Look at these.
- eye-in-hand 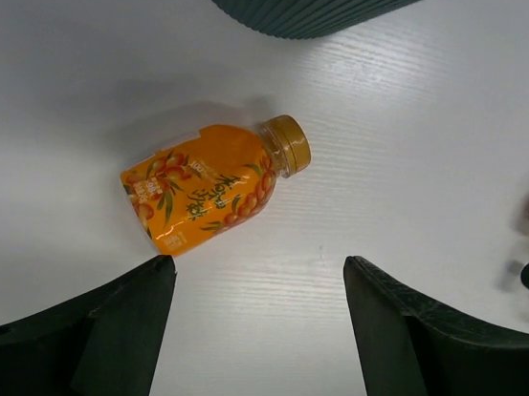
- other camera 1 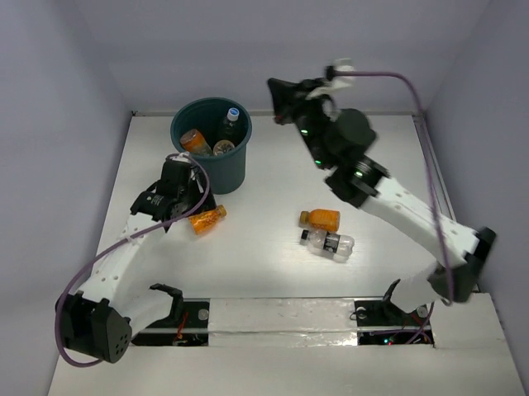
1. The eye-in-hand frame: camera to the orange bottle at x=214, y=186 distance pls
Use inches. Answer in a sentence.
The distance from the camera to the orange bottle at x=214, y=186 is 8.6 in.
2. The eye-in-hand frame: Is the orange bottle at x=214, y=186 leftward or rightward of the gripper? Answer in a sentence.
Aligning the TCP with the orange bottle at x=214, y=186 requires a shift to the left.
